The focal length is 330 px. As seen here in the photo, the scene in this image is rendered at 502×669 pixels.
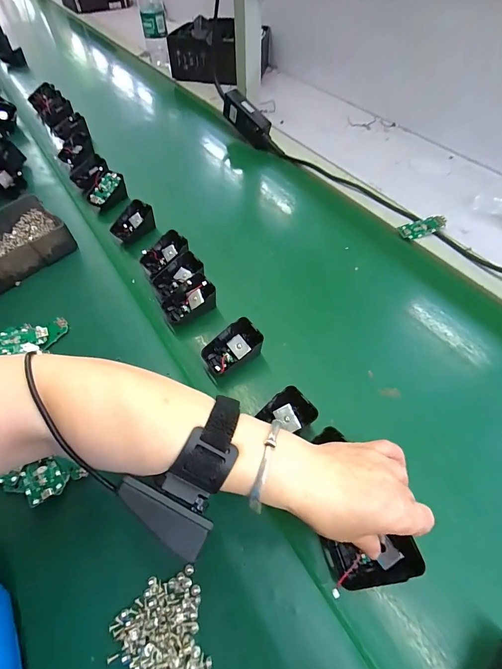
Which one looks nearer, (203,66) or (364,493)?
(364,493)

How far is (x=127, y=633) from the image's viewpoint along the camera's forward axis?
0.261 m

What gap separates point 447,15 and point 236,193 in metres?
0.617

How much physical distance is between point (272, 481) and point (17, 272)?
463 millimetres

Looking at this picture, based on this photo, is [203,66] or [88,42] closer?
[203,66]

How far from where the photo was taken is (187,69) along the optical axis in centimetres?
87.4

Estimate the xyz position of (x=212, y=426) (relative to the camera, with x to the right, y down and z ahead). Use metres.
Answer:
(-0.026, 0.062, 0.226)

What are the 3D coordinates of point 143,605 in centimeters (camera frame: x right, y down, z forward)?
(-8.7, 22.0, 27.1)

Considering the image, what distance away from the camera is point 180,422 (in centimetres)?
22.1

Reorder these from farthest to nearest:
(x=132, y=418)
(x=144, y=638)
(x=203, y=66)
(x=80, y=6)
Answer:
(x=80, y=6), (x=203, y=66), (x=144, y=638), (x=132, y=418)

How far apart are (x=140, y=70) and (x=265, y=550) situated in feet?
4.455

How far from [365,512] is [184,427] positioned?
135 mm

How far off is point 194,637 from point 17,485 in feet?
0.703

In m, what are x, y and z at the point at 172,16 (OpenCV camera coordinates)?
(-0.294, -1.193, 1.251)

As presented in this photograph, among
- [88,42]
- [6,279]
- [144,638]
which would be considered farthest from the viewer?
[88,42]

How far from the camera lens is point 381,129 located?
73.4 cm

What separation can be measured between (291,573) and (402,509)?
119 millimetres

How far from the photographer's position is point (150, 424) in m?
0.215

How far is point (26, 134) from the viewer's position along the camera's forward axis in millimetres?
754

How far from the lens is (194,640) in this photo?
0.845 ft

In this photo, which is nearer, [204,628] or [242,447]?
[242,447]

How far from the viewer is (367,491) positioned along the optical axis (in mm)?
232

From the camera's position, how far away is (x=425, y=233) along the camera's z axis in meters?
0.517
